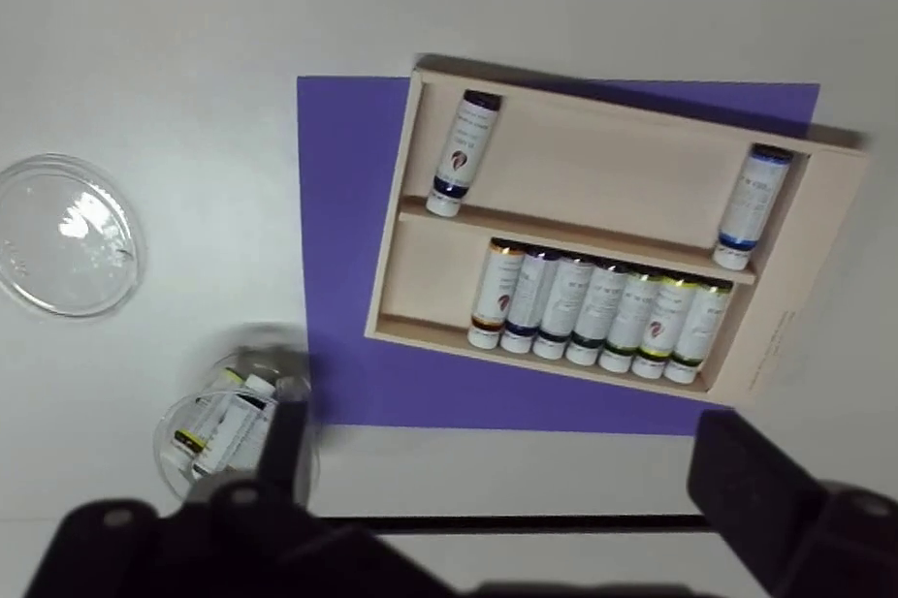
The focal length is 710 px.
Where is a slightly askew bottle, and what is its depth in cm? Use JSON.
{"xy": [481, 106], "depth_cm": 43.2}
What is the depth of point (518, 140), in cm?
46.2
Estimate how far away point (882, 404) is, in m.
0.542
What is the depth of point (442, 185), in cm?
45.7
